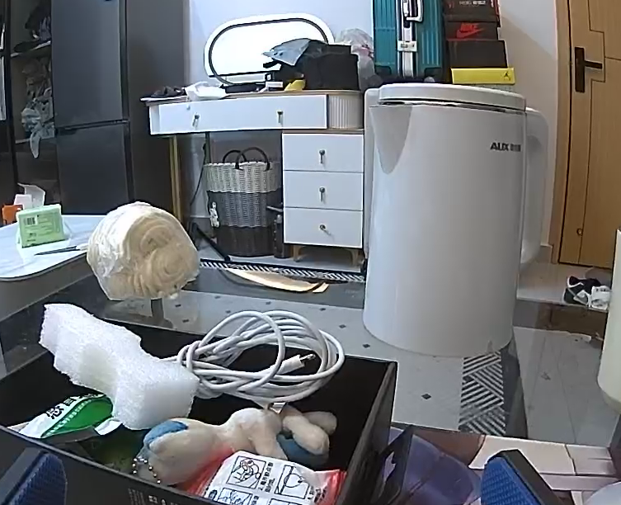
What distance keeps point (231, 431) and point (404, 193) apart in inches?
10.03

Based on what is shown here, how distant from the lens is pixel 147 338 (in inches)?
10.76

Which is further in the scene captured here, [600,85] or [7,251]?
[600,85]

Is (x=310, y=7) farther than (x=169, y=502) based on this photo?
Yes

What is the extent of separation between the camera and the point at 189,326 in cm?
46.6

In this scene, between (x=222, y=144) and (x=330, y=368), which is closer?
(x=330, y=368)

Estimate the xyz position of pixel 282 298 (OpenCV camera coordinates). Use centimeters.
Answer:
(-3.0, 5.0, 55.0)

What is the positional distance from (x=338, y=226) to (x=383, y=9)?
926 mm

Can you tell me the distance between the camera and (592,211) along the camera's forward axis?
7.216 ft

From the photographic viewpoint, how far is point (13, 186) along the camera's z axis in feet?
8.550

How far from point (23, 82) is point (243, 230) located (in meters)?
1.643

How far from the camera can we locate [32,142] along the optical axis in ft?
8.165

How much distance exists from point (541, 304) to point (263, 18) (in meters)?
2.230

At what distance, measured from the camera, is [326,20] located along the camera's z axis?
2.302 metres

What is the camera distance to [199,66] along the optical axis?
2537 mm

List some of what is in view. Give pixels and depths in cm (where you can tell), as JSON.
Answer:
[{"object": "small plush toy", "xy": [250, 432], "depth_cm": 21.3}, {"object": "green-and-white packet", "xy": [72, 411], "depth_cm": 21.1}, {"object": "white electric kettle", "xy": [448, 222], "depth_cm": 39.1}, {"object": "red-and-white packet", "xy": [274, 484], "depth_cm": 18.1}, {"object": "coiled white cable", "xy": [261, 356]}, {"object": "white foam block", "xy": [119, 365], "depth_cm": 20.7}]

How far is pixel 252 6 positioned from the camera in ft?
7.822

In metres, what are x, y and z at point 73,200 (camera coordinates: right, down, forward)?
(-1.216, -0.297, 2.419)
